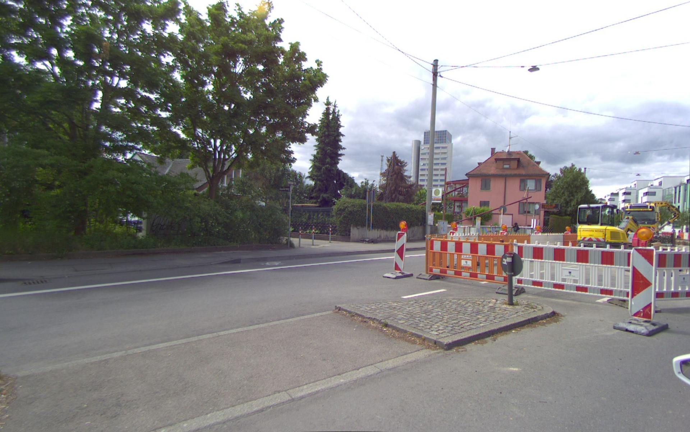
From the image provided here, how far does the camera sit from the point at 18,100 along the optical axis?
9.60m

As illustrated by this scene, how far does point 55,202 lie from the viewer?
1029cm

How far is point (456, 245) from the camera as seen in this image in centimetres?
881

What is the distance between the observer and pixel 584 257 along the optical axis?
22.9ft

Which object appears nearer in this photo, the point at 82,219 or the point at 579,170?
the point at 82,219

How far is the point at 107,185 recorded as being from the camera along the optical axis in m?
10.3

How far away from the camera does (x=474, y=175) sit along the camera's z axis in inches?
1871

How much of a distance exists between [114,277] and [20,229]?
166 inches

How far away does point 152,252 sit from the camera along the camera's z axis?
11810 mm

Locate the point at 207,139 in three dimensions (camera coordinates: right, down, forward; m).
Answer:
(-6.85, -3.68, 17.24)

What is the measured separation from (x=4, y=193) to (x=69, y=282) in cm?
557

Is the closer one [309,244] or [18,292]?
[18,292]

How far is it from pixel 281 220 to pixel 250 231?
1.77m

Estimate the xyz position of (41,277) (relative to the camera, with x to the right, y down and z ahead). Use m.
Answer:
(-6.91, 1.28, 8.00)

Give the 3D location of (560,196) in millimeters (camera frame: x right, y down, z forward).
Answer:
(33921, -3415, 56526)

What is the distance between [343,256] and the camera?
1356cm

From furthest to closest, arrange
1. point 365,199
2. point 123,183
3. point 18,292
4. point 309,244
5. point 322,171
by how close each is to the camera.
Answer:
point 322,171 → point 365,199 → point 309,244 → point 123,183 → point 18,292

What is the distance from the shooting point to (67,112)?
11847 millimetres

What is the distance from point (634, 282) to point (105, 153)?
1311 cm

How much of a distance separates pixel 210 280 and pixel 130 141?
5659 millimetres

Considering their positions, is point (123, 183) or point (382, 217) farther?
point (382, 217)

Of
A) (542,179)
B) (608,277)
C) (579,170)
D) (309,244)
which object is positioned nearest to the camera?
(608,277)

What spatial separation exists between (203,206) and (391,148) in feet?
54.2
